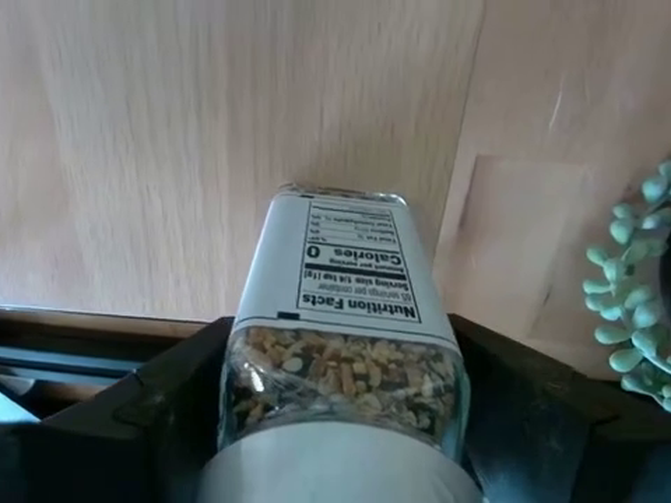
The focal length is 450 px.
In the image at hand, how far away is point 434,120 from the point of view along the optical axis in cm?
13.3

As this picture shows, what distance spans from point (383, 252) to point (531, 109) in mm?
107

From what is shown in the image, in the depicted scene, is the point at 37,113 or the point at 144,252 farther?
the point at 144,252

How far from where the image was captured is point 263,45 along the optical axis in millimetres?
124

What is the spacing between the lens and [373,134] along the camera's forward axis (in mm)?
135

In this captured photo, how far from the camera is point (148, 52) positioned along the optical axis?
12.4 cm

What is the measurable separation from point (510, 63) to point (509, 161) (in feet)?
0.119

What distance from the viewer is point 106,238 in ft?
0.505

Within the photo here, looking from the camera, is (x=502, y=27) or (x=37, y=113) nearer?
(x=37, y=113)

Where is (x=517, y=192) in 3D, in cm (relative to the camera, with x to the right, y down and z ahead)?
(7.3, -2.4, 18.9)

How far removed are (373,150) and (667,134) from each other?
0.392 feet

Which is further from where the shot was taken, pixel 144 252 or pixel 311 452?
pixel 144 252

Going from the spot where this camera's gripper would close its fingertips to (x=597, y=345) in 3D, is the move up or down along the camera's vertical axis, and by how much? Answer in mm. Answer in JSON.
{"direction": "down", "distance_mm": 25}

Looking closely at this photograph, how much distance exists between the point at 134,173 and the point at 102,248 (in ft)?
0.109

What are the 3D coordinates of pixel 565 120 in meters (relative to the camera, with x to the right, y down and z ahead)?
(0.085, -0.049, 0.176)

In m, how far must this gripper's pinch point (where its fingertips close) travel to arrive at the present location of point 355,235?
0.024

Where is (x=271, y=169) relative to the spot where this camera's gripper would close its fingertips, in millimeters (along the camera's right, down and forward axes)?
(-21, -46, 31)

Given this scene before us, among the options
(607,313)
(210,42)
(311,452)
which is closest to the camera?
(311,452)

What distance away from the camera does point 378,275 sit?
95 mm

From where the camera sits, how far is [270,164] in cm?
14.0

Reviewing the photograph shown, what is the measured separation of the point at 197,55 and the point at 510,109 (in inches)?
4.52

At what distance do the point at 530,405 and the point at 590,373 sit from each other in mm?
188

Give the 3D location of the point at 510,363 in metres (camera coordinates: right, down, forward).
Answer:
(0.030, 0.019, 0.079)

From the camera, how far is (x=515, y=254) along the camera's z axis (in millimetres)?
202

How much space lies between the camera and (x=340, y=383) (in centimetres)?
7.2

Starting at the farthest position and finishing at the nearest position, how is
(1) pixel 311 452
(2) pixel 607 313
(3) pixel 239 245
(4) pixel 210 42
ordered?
1. (2) pixel 607 313
2. (3) pixel 239 245
3. (4) pixel 210 42
4. (1) pixel 311 452

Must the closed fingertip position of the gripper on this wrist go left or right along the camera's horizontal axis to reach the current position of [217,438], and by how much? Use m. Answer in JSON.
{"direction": "left", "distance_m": 0.022}
